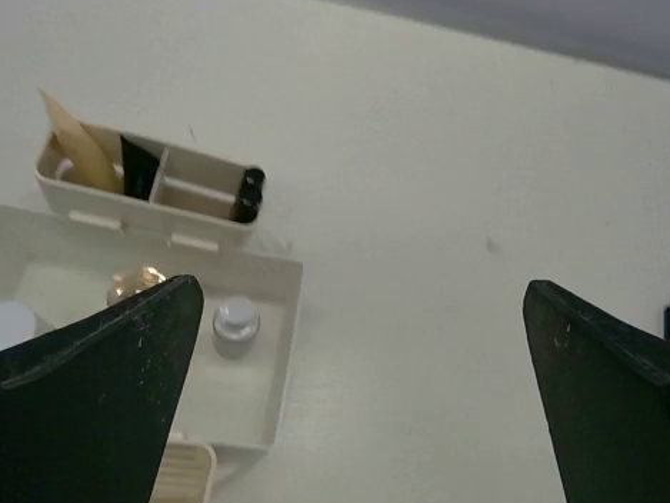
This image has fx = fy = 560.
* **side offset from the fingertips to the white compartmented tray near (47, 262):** 23.9cm left
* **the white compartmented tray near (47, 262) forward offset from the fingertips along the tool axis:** 15.2cm
